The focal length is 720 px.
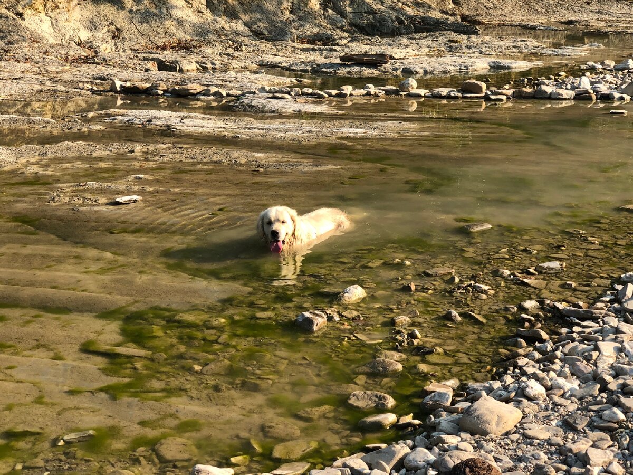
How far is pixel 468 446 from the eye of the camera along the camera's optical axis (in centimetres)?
383

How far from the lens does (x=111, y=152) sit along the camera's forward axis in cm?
1130

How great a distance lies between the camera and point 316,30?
30.9 metres

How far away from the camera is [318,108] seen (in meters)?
15.7

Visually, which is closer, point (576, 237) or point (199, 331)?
point (199, 331)

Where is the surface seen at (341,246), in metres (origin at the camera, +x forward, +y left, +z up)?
(7.53, -0.26, -0.10)

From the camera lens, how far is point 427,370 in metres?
5.00

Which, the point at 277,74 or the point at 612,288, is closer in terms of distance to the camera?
the point at 612,288

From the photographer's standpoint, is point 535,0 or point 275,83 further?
point 535,0

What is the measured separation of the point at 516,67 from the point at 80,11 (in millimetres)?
15331

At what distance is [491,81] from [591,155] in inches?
415

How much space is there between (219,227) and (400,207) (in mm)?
2196

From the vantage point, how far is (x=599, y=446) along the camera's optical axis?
3.69 metres

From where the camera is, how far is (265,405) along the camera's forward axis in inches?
180

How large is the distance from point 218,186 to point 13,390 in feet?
17.0

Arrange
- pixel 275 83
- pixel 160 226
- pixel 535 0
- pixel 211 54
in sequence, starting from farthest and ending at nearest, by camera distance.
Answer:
pixel 535 0 → pixel 211 54 → pixel 275 83 → pixel 160 226

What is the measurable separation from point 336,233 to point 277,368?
305 centimetres

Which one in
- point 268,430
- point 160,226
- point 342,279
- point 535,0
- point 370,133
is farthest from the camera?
point 535,0

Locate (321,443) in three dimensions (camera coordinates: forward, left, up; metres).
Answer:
(4.20, -0.03, -1.21)

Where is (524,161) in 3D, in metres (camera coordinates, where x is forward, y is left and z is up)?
(10.77, -3.13, 1.15)

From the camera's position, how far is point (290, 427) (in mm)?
4336

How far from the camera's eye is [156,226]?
7934 millimetres

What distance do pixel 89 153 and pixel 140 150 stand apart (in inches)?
31.2
